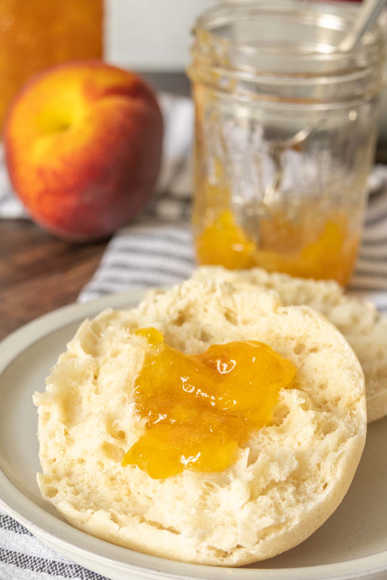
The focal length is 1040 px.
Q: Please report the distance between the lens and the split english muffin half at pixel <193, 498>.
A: In camera coordinates, the split english muffin half at pixel <193, 498> has a depth of 9.9 in.
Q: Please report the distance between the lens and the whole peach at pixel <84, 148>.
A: In camera coordinates, the whole peach at pixel <84, 148> has a depth of 16.8 in.
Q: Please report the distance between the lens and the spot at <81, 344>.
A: In camera coordinates, the spot at <81, 344> has a depth of 11.4 in.
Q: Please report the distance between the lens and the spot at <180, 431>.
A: In camera coordinates, the spot at <180, 431> has a depth of 10.4 in.
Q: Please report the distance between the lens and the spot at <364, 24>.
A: In camera coordinates, the spot at <364, 24> has a depth of 14.9 in.
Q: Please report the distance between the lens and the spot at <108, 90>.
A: In camera coordinates, the spot at <108, 90> has a depth of 17.5 in.
